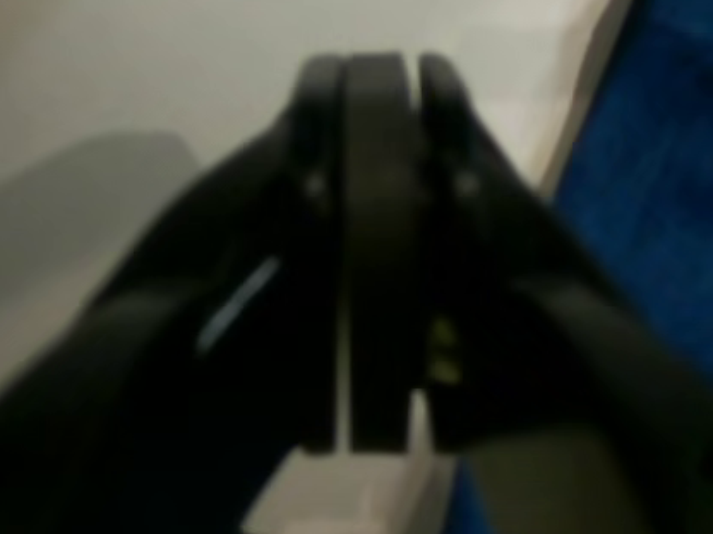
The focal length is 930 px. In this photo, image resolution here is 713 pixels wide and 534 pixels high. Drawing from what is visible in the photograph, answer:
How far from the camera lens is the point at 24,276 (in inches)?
6.42

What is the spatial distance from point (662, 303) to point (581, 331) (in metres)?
0.102

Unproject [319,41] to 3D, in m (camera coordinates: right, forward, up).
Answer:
(-0.007, 0.163, 0.040)

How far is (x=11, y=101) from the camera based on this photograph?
0.160 meters

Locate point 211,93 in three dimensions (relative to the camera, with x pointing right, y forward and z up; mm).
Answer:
(-25, 162, 31)

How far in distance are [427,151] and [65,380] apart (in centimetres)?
4.8

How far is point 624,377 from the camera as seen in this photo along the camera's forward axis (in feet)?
0.232

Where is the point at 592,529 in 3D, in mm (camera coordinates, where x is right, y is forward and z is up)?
(18, 72, -19)

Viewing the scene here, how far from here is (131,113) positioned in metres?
0.162

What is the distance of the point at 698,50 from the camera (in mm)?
163

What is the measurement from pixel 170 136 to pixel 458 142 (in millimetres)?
78

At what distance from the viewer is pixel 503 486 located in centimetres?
9.2

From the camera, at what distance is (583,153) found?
0.168m

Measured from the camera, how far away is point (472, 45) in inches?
6.51

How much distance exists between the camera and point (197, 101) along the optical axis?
6.39 inches

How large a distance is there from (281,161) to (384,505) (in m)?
0.094
